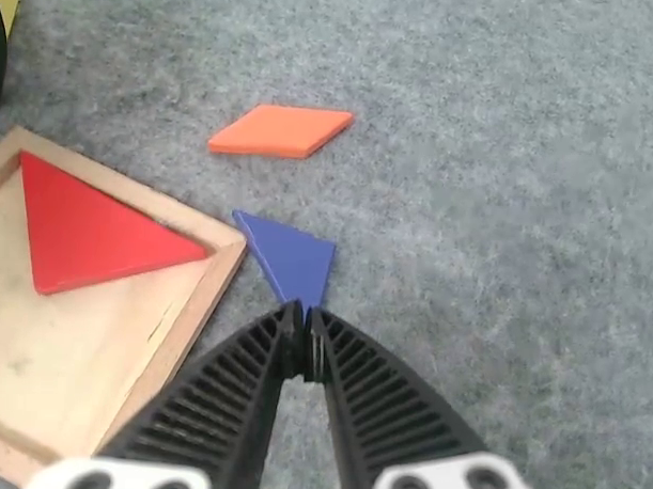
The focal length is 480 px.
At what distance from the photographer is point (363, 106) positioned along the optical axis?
0.866ft

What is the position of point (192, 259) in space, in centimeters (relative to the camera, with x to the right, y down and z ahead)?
(-5.9, 0.7, 21.5)

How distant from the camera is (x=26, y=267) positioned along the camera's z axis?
0.689ft

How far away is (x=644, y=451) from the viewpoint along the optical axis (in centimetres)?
21.2

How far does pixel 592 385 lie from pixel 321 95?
7.66 inches

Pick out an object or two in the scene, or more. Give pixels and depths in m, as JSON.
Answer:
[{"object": "orange parallelogram", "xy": [280, 130], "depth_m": 0.244}, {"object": "tray", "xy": [219, 278], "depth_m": 0.214}, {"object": "dark blue triangle", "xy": [289, 256], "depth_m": 0.216}]

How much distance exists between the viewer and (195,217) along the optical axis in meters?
0.223

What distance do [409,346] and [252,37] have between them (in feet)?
0.618

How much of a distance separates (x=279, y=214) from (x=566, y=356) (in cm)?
14.8

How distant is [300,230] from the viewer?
233 mm

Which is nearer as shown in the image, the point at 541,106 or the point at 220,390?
the point at 220,390

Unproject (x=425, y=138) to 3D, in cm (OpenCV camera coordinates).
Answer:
(5.3, -5.7, 26.1)

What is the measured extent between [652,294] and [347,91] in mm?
186

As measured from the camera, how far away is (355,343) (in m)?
0.115

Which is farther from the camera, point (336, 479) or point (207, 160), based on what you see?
point (207, 160)

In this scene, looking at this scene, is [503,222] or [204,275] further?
[503,222]

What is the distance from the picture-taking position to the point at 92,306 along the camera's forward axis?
207 mm

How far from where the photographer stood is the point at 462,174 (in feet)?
0.835
